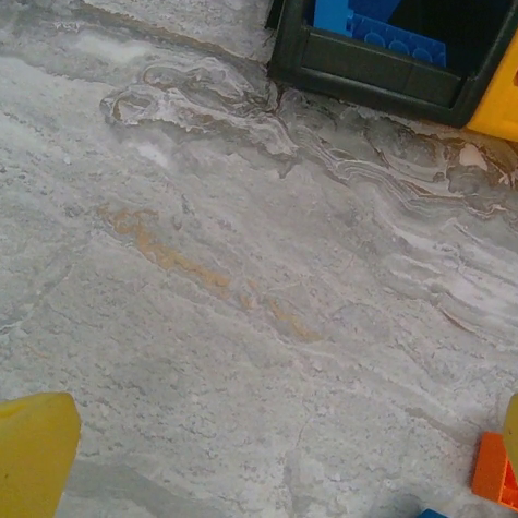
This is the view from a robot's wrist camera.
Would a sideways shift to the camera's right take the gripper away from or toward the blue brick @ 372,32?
Toward.
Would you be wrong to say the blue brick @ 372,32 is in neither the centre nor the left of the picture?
No.
